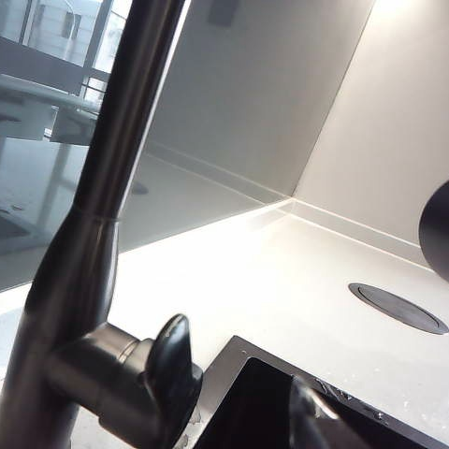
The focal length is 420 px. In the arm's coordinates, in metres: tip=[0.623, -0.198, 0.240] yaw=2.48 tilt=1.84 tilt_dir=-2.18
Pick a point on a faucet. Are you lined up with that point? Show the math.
Faucet: pixel (102, 214)
Spot straight below the gripper: below the picture
Gap right in the picture ≈ -0.023 m
Gap up in the picture ≈ 0.105 m
Picture right, in the arm's axes = (cos(yaw), sin(yaw)) = (cos(2.48), sin(2.48)) = (-0.789, 0.614)
Picture up, in the arm's axes = (-sin(yaw), cos(yaw)) = (-0.614, -0.789)
Move = gap right × picture right + gap up × picture up = -0.023 × (-0.789, 0.614) + 0.105 × (-0.614, -0.789) = (-0.046, -0.097) m
Goal = tip + move = (0.623, -0.198) + (-0.046, -0.097) = (0.577, -0.295) m
Distance to move = √((-0.046)² + (-0.097)²) = 0.107 m
Lined up (within 0.02 m)? 0.107 ≥ 0.02, so no
